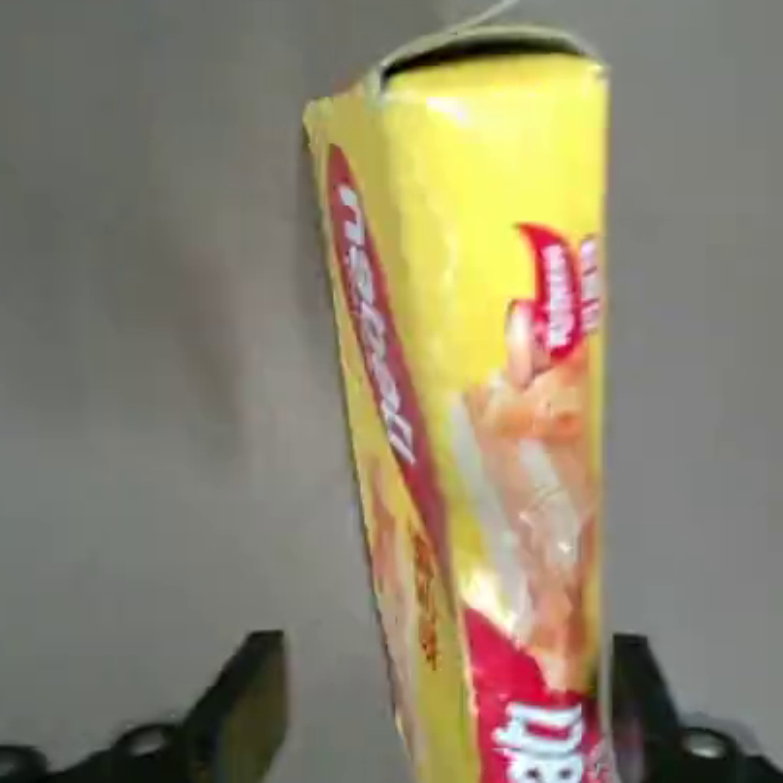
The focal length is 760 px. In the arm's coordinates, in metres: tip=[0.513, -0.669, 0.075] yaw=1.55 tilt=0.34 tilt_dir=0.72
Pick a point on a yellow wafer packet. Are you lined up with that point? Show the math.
Yellow wafer packet: pixel (479, 468)
Spot straight below the gripper: (451, 661)
Offset right in the picture ≈ 0.001 m
Offset up in the picture ≈ 0.056 m
Picture right, in the arm's axes = (cos(yaw), sin(yaw)) = (cos(1.55), sin(1.55)) = (0.021, 1.000)
Picture up, in the arm's axes = (-sin(yaw), cos(yaw)) = (-1.000, 0.021)
Move = offset right · picture right + offset up · picture up = 0.001 · (0.021, 1.000) + 0.056 · (-1.000, 0.021) = (-0.056, 0.002) m
Goal = tip + move = (0.513, -0.669) + (-0.056, 0.002) = (0.457, -0.667) m
Distance to move = √((-0.056)² + 0.002²) = 0.056 m
Lined up (within 0.02 m)? 0.056 ≥ 0.02, so no
